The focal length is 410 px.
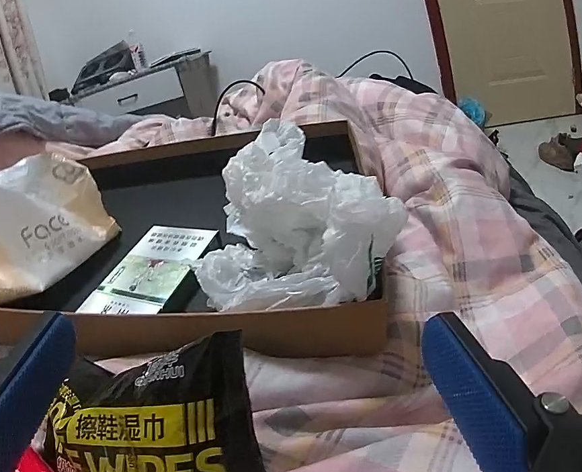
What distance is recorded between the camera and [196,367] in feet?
0.404

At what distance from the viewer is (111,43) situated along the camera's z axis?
204.8 centimetres

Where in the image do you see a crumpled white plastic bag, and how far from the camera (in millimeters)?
(302, 225), 187 millimeters

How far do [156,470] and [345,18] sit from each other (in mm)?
2181

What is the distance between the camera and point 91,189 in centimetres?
27.7

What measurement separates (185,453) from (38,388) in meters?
0.056

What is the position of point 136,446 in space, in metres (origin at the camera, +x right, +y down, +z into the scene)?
(-0.048, 0.070, 0.116)

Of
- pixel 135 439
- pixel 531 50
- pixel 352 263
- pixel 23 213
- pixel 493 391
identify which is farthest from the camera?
pixel 531 50

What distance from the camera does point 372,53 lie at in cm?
199.2

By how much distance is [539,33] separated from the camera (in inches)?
70.44

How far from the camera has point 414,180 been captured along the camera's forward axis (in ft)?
1.219

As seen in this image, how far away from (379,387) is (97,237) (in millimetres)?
213

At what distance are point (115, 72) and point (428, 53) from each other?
1.639 metres

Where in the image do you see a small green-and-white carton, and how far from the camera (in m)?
(148, 272), 0.241 m

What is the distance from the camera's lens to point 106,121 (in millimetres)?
896

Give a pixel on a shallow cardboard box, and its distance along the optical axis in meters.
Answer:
(154,332), 0.185 meters

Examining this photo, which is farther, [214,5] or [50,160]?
[214,5]

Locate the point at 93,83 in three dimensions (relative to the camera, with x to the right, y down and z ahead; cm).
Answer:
(-102.9, -79.3, 188.8)

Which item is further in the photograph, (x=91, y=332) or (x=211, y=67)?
(x=211, y=67)

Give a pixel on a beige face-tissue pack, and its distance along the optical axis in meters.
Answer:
(13, 231), 0.225 meters

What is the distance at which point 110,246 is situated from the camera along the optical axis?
0.292 meters

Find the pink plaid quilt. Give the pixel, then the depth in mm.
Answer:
(484, 211), 311 mm
